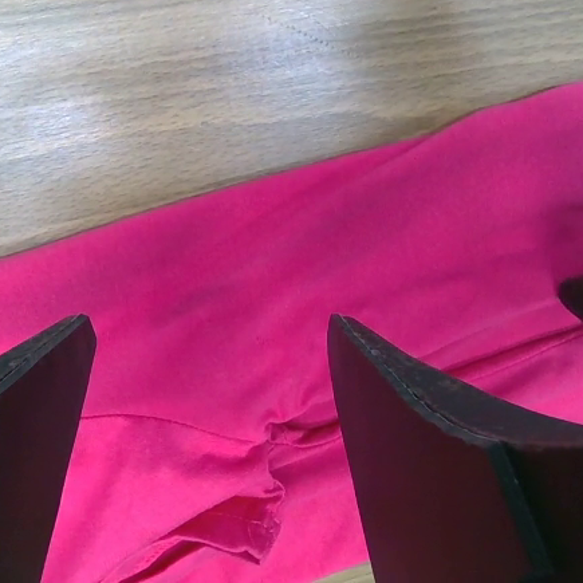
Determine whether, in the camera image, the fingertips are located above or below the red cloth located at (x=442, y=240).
below
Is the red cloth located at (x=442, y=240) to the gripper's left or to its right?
right
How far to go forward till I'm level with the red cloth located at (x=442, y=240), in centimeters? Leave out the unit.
6.5
